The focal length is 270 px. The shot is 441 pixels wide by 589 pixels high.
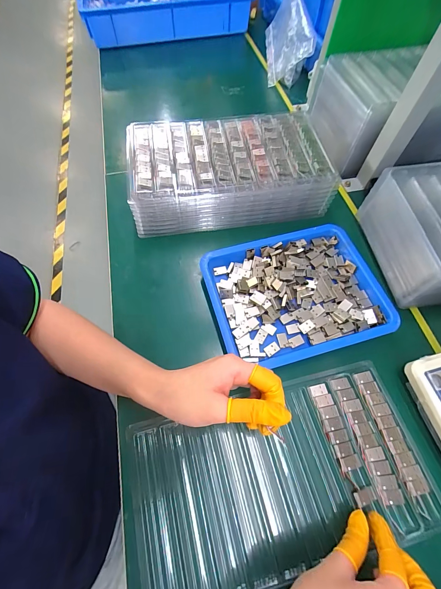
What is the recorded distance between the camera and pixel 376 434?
297 mm

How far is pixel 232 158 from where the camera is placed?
15.91 inches

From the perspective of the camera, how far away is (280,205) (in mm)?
409

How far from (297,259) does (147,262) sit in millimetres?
219

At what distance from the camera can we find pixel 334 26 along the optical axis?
46.8 centimetres

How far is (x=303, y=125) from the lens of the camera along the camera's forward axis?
0.437 metres

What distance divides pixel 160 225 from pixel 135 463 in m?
0.306

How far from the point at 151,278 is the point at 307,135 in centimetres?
32.1

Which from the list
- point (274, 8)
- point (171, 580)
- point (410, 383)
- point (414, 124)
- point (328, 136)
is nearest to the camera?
point (171, 580)

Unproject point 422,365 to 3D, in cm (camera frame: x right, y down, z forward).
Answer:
(22.0, 7.8, 30.4)

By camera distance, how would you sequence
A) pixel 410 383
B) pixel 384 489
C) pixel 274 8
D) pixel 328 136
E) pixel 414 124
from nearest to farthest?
pixel 384 489 < pixel 410 383 < pixel 414 124 < pixel 328 136 < pixel 274 8

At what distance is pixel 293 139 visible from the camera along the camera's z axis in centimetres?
42.5

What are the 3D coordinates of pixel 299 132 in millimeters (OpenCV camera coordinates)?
(122, -250, 429)

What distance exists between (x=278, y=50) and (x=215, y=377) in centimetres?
72.0

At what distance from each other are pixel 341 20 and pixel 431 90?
9.73 inches

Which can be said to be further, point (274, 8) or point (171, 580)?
point (274, 8)

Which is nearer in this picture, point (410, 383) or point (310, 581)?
point (310, 581)

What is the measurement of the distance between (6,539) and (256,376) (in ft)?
0.718

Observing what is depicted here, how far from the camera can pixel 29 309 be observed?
0.945ft

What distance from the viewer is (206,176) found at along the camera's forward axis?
38.6 cm

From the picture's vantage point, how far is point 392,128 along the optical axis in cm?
39.4

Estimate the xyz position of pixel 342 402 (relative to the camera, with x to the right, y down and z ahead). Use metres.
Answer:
(0.137, 0.121, 0.311)

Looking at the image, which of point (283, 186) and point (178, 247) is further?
point (178, 247)
